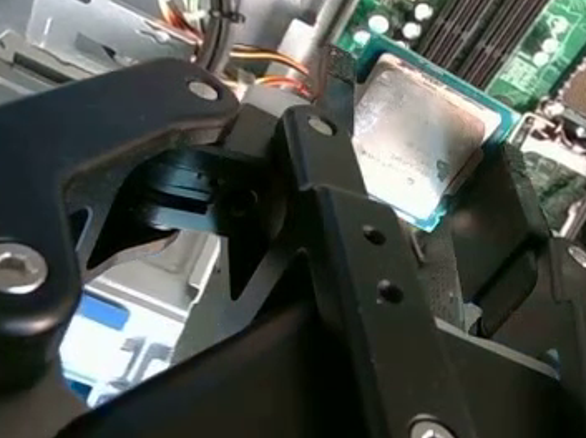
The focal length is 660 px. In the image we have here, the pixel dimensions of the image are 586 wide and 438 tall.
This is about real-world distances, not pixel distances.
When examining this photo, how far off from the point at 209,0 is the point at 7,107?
0.175 m

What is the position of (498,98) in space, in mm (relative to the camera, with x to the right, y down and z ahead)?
(94, -55, 291)

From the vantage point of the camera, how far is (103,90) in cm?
10.0

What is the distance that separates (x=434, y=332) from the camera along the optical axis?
0.078 m

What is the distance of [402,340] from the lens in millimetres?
75

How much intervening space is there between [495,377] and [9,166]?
66mm

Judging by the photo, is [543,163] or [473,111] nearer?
[473,111]

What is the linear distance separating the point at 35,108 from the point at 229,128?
3.1cm

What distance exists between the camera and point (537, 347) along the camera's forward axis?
10.2 centimetres

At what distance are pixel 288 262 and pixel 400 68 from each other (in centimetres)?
6.2

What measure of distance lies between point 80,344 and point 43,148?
121 millimetres

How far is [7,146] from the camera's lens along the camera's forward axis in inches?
3.26

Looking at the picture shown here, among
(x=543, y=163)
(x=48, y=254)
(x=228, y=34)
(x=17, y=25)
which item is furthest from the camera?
(x=543, y=163)

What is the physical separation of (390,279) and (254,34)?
0.799 feet

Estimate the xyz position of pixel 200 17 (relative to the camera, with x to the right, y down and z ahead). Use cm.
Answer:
(-3.5, -7.8, 25.8)

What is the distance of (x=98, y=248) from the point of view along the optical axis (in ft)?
0.342

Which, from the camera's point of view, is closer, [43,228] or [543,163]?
[43,228]

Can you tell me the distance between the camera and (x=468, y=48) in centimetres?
27.6

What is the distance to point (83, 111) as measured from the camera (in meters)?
0.094

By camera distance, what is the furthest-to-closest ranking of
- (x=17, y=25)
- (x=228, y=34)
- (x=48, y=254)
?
1. (x=17, y=25)
2. (x=228, y=34)
3. (x=48, y=254)

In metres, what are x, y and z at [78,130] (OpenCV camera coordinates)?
(-0.028, -0.012, 0.090)

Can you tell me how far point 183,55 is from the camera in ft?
0.839

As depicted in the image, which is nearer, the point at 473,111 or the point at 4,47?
the point at 473,111
